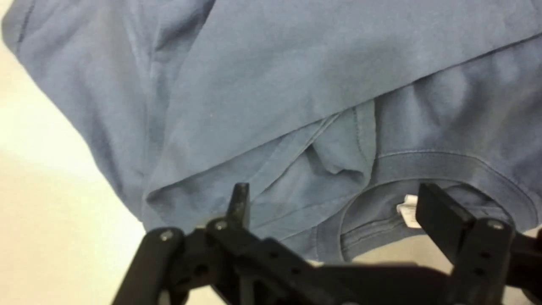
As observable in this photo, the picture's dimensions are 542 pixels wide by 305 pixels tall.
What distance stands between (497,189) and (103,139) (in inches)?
12.38

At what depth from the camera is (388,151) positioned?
24.3cm

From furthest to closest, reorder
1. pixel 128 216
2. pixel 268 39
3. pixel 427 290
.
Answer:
pixel 128 216, pixel 268 39, pixel 427 290

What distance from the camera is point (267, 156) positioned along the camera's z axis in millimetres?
228

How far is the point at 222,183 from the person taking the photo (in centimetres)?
23.4

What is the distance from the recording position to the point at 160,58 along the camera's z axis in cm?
23.4

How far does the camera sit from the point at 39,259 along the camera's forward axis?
28.4 cm

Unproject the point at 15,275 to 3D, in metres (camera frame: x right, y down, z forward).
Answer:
(-0.239, 0.113, 0.290)

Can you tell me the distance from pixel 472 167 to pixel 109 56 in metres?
0.295

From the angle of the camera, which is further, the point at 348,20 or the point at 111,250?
the point at 111,250

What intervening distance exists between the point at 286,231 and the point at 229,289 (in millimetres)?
141

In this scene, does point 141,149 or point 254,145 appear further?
point 141,149

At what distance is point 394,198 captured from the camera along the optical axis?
249mm

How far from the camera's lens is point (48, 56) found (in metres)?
0.239

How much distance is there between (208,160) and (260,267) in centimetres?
14.1

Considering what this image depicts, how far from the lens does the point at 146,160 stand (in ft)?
0.830

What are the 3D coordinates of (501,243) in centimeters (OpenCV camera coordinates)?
(7.3, 2.8, 9.9)

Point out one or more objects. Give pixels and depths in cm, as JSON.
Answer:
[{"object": "collar", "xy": [436, 162], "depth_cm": 24.3}, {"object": "t-shirt", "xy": [275, 76], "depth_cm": 20.6}, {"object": "white tag", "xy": [407, 214], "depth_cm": 24.2}]
